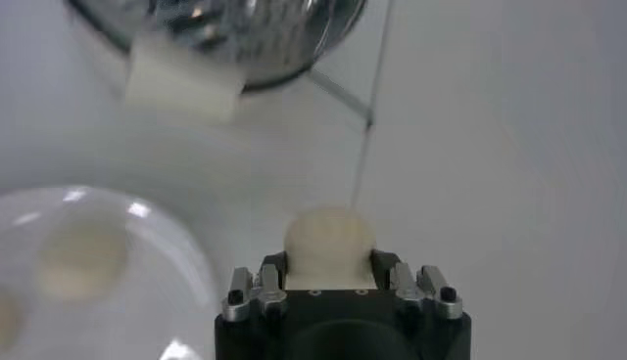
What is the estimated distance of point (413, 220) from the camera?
622 mm

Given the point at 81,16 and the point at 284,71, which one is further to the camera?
the point at 284,71

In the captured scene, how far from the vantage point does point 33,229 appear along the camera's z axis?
13.36 inches

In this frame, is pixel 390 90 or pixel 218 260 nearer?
pixel 218 260

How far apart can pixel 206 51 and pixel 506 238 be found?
748mm

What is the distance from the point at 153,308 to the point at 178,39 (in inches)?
12.28

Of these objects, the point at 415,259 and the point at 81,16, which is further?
the point at 415,259

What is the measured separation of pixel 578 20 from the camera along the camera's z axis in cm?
100.8

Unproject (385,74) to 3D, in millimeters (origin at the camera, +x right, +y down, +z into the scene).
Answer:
(133, -213, 616)

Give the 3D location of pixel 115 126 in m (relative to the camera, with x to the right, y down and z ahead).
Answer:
(-0.248, -0.073, 0.395)

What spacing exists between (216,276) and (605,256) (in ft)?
3.814

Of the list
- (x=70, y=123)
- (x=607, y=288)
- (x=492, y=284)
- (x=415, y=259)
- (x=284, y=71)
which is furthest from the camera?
(x=607, y=288)

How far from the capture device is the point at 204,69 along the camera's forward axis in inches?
10.06

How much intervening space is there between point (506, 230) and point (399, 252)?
334 mm

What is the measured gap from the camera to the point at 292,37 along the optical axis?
34.2cm

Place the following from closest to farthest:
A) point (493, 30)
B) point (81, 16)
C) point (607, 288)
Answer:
point (81, 16) < point (493, 30) < point (607, 288)

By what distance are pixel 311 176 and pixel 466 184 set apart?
1.252 ft

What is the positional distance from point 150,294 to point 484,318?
0.660 meters

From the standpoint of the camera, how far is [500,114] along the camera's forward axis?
30.54 inches

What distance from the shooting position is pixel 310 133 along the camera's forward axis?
1.730 ft

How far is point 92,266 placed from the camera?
14.54 inches

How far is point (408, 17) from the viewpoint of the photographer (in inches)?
25.60

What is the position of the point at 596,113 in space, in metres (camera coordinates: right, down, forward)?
(0.889, -0.229, 1.012)
